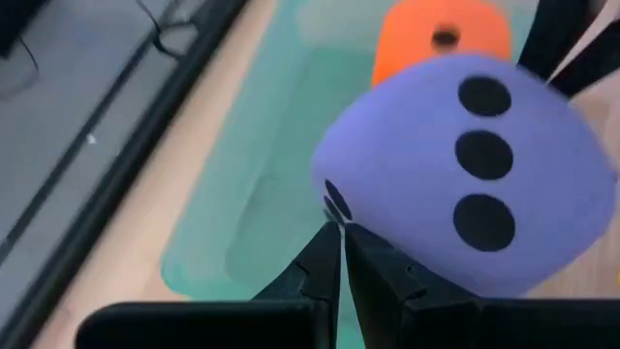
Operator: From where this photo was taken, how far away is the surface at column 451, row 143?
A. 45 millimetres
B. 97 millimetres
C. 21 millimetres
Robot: B.
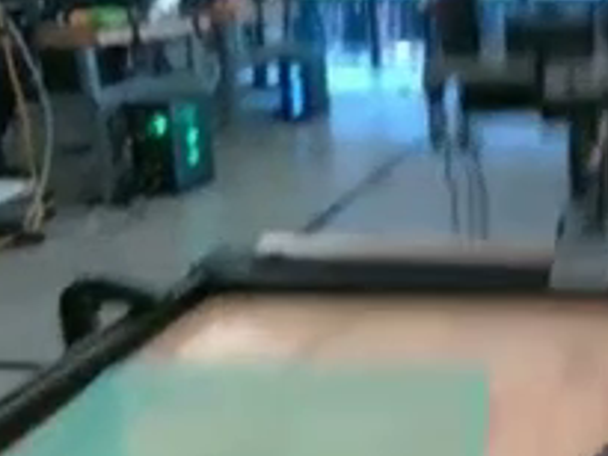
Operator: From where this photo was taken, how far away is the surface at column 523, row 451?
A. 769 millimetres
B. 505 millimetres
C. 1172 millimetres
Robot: B.
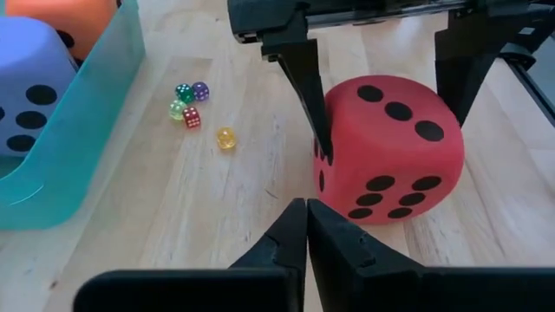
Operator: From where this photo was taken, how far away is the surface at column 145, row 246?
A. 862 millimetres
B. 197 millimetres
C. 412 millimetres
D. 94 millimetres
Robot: B.
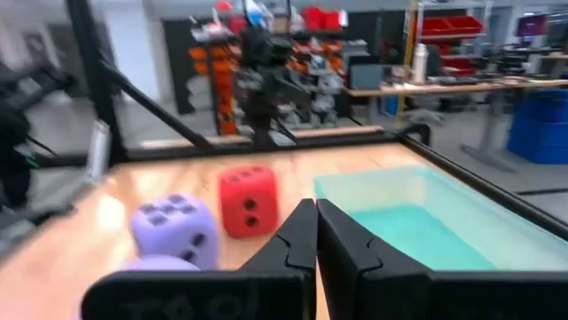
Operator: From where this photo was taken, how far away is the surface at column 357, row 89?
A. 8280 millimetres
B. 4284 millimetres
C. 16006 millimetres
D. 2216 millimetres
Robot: D.
